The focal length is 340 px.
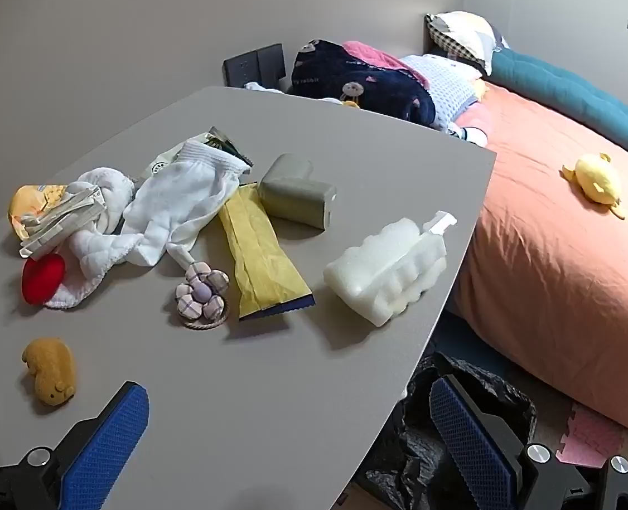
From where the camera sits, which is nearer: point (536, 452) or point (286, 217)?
point (536, 452)

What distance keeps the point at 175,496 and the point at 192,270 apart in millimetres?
145

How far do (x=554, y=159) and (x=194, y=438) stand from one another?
4.330 feet

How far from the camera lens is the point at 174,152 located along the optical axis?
1.044 ft

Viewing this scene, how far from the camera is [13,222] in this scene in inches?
10.11

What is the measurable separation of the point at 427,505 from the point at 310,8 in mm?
1153

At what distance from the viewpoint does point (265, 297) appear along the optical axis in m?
0.208

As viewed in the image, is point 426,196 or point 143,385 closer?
point 143,385

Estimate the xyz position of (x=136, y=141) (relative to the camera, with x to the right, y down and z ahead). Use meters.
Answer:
(-0.246, -0.166, 0.421)

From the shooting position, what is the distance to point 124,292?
0.234m

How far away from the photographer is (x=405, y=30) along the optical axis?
4.071ft

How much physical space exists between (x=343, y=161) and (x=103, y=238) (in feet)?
0.801

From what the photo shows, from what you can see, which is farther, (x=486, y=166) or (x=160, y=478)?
(x=486, y=166)

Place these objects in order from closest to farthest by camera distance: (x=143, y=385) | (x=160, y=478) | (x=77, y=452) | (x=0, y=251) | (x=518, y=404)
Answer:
1. (x=77, y=452)
2. (x=160, y=478)
3. (x=143, y=385)
4. (x=0, y=251)
5. (x=518, y=404)

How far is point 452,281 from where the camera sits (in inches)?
9.50

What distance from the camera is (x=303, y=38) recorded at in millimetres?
728

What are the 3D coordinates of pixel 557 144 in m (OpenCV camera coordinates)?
(0.981, -0.465, 1.073)

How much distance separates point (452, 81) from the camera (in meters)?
0.940

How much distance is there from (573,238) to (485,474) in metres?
0.903

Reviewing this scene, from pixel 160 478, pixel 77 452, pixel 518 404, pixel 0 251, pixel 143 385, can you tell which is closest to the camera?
pixel 77 452

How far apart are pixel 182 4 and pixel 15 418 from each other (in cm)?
60.7

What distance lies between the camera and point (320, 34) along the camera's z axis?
0.773 metres

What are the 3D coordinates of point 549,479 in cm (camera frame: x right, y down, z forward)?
(5.6, 4.9, 5.2)
